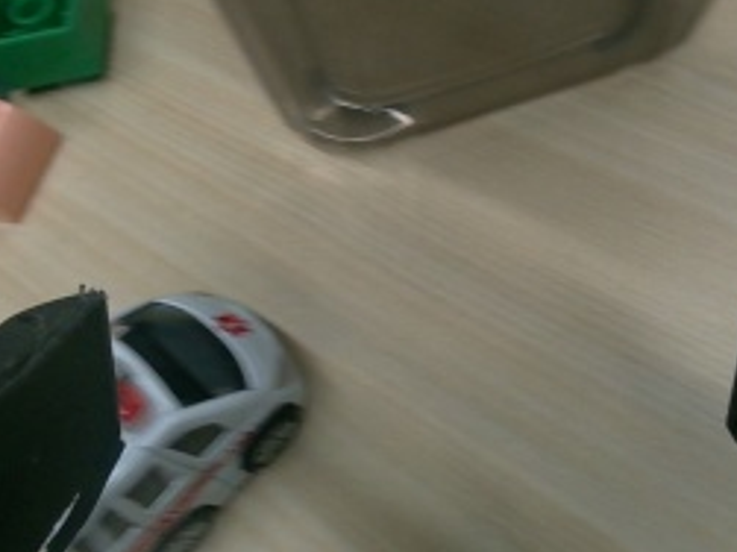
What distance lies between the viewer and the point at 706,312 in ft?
0.487

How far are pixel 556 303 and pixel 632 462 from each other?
3.9 cm

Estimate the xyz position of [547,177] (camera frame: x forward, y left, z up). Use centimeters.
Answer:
(16.9, -4.8, 2.6)

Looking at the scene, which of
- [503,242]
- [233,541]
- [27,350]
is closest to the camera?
[27,350]

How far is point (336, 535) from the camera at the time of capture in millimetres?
139

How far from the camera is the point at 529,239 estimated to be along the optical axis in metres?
0.163

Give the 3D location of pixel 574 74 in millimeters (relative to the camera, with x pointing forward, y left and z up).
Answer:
(180, -58, 57)

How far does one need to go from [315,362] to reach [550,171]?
3.13 inches

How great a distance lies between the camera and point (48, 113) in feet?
0.674

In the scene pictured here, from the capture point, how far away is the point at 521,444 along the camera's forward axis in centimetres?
14.2

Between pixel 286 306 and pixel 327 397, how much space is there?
27 mm

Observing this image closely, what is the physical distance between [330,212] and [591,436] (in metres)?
0.086

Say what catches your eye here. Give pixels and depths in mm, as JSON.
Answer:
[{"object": "small white toy car", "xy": [183, 427], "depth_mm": 124}]

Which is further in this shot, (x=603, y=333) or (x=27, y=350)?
(x=603, y=333)

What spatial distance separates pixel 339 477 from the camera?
0.144 metres

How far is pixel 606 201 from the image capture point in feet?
0.538

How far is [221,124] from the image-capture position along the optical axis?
7.57 inches

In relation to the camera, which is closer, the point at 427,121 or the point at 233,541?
the point at 233,541
